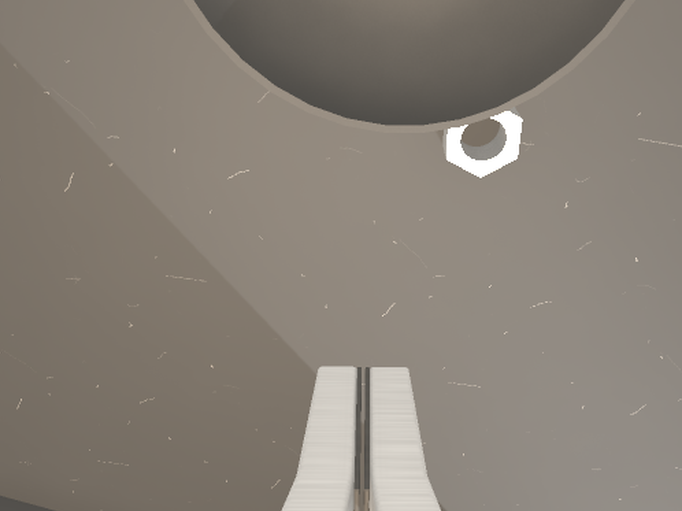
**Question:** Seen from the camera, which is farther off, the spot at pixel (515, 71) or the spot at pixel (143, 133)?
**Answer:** the spot at pixel (143, 133)

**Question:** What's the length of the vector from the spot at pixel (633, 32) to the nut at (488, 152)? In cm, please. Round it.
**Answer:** 8 centimetres

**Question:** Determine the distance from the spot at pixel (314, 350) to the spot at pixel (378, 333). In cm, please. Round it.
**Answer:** 4 centimetres

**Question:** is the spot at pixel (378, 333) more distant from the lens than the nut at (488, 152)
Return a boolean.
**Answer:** true

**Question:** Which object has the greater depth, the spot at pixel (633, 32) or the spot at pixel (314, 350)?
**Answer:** the spot at pixel (314, 350)

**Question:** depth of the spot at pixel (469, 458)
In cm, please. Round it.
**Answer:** 38 centimetres

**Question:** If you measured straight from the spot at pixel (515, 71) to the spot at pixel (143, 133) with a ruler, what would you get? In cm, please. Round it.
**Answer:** 17 centimetres

